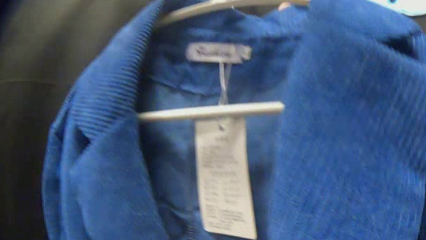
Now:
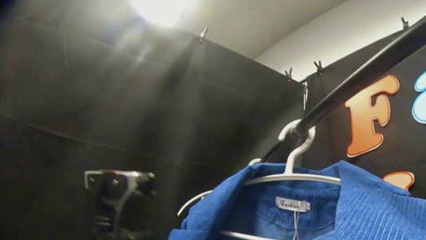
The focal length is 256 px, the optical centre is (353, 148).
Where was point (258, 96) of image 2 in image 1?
hidden
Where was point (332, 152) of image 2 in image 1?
hidden
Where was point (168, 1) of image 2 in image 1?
out of view
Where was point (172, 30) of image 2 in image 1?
out of view
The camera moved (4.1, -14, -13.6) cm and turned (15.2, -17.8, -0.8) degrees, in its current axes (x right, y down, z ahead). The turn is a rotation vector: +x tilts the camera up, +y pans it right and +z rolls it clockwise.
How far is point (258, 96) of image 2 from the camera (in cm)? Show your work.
In image 1: hidden, so can't triangulate
Depth by eye ≈ 129.6 cm
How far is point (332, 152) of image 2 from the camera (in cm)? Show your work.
In image 1: hidden, so can't triangulate
Depth by eye ≈ 120.1 cm
